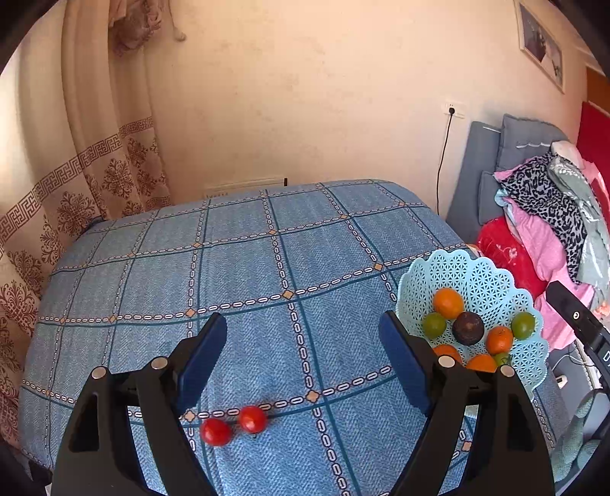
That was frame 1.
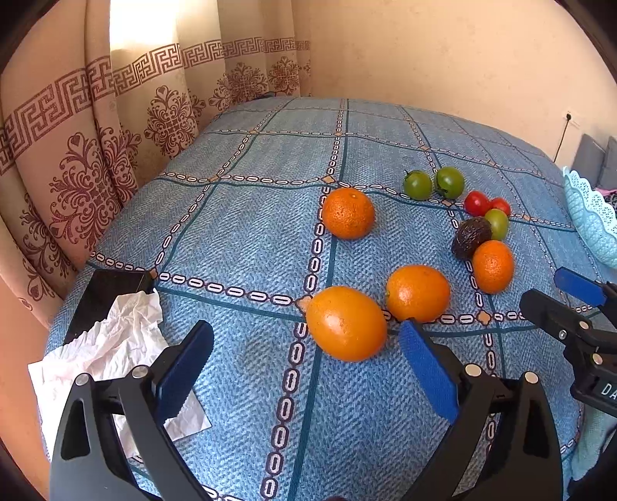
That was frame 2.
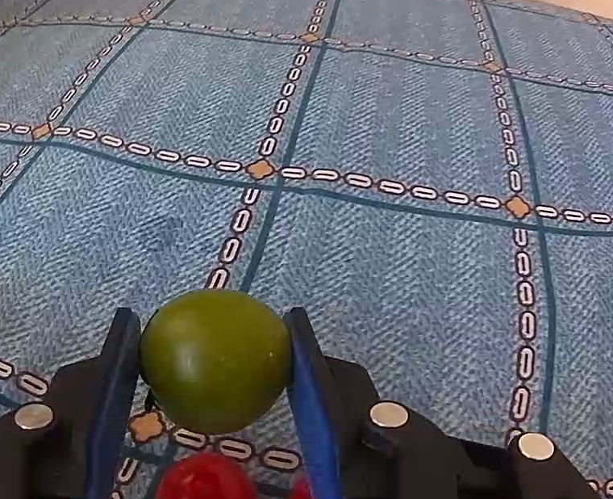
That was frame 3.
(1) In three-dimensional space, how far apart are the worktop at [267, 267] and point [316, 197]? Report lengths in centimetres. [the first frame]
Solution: 20.7 cm
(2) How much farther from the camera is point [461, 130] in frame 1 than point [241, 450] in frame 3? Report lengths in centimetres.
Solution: 86.6 cm
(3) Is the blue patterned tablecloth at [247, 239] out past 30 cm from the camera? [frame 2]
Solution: no
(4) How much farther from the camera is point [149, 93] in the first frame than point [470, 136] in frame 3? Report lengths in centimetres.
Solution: 42.7 cm
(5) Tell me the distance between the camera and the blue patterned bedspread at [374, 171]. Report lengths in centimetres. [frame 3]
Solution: 23.2 cm
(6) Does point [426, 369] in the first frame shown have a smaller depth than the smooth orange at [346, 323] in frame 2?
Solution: yes
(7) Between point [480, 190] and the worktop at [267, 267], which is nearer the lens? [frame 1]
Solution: the worktop at [267, 267]
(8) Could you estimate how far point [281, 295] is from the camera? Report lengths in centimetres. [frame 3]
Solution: 19.1 cm
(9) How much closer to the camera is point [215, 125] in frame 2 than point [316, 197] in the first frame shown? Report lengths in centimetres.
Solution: 11.3 cm
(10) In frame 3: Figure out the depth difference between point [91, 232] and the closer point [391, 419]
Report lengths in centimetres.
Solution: 12.3 cm
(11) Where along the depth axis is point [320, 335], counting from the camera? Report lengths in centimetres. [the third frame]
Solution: 18.2 cm
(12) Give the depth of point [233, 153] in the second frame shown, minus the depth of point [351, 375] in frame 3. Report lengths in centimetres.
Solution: 18.5 cm
